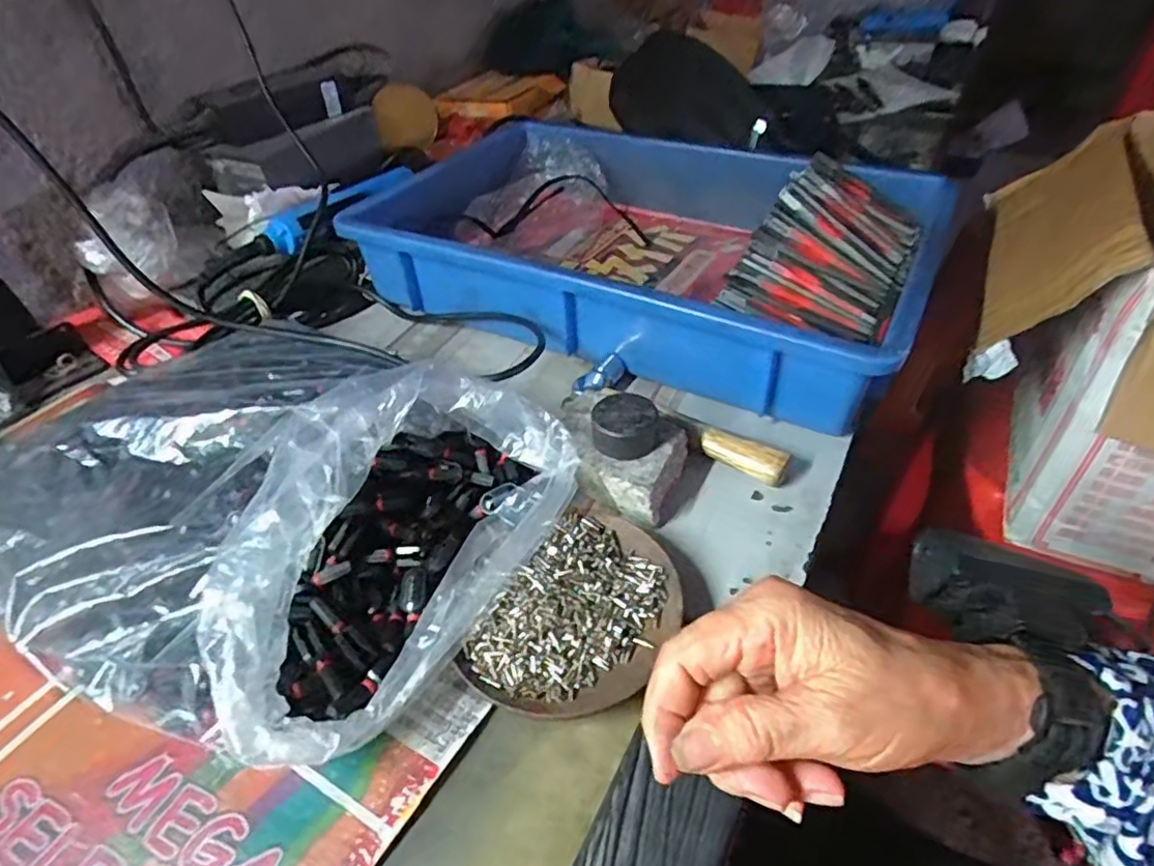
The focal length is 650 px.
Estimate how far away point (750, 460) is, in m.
0.388
